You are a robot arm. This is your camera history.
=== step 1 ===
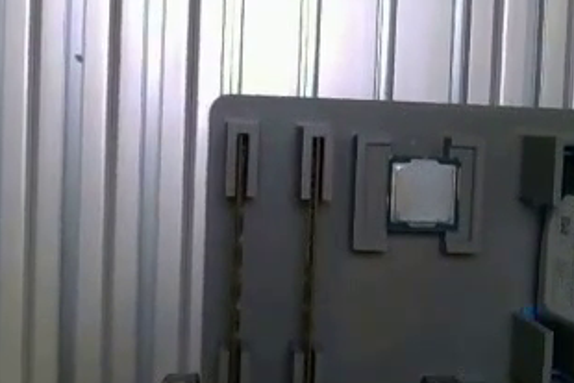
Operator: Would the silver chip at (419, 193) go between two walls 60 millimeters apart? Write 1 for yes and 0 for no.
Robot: 1
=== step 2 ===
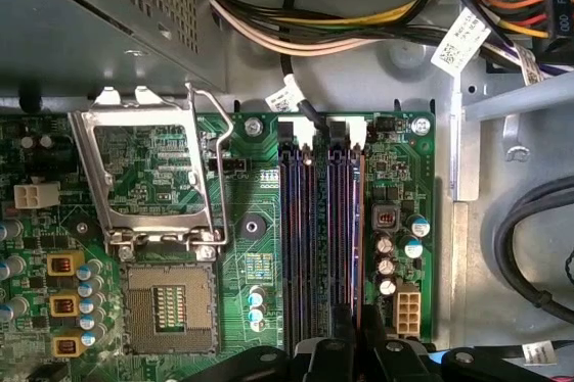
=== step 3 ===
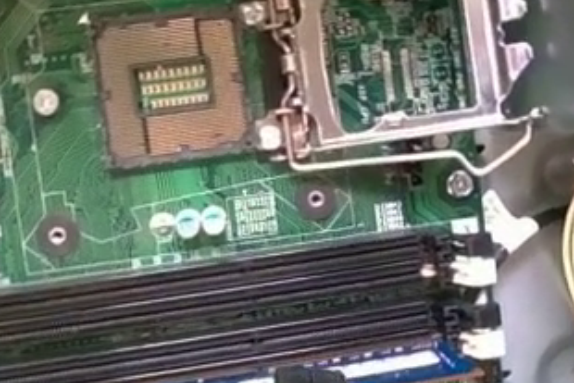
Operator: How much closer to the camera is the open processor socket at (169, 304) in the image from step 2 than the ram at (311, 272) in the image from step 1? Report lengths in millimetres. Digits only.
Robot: 185
